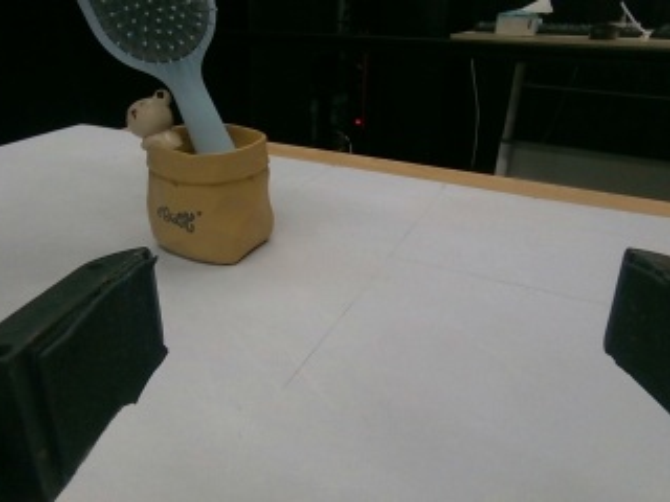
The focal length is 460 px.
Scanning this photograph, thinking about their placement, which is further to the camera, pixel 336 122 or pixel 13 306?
pixel 336 122

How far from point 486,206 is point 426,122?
137.0 cm

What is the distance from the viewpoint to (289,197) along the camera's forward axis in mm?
407

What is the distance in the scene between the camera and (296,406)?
19.9cm

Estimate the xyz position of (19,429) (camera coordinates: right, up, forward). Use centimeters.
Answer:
(-3.8, -2.1, 5.5)

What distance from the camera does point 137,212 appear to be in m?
0.382

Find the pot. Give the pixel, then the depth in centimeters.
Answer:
(210, 197), 27.9 centimeters

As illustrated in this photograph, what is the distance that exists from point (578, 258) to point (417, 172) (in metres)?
0.221

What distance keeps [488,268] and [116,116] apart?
139.0 cm

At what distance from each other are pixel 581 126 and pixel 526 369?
155.4 cm

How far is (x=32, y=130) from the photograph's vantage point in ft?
3.946

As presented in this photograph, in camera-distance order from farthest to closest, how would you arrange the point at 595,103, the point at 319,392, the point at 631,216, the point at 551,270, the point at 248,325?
1. the point at 595,103
2. the point at 631,216
3. the point at 551,270
4. the point at 248,325
5. the point at 319,392

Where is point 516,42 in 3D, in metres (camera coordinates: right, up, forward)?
(0.399, 0.459, 0.988)

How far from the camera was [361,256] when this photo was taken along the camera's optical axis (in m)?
0.313

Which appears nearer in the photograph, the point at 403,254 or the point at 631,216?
the point at 403,254

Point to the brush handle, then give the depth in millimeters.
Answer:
(199, 103), 284 millimeters

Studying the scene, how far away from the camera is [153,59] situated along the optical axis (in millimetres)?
260

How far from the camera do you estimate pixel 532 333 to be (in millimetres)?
238

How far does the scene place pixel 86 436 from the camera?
0.218 feet
